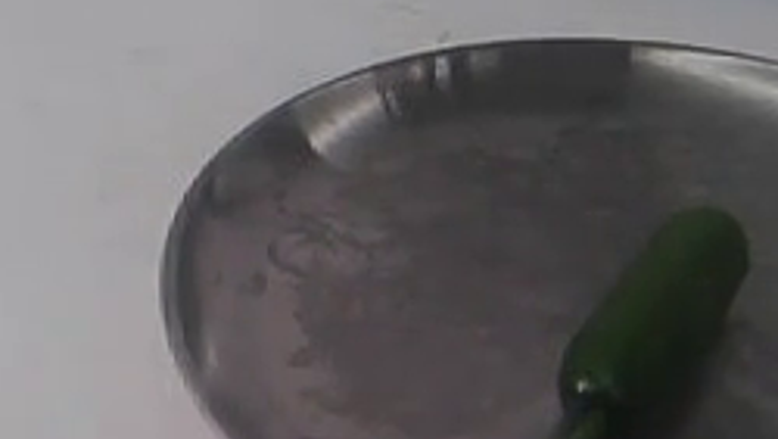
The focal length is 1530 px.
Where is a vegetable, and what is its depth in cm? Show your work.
Location: (651, 328)
Opposite edges: (577, 337), (668, 403)
Size in the image = √((668 - 577)² + (403 - 337)²) = 112 px
Actual size ≈ 2.6 cm
Distance from the camera = focal length × actual size / size in the image = 1530 × 2.6 / 112 = 35.5 cm
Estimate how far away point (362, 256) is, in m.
0.401
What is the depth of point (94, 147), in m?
0.451
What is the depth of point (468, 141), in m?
0.448
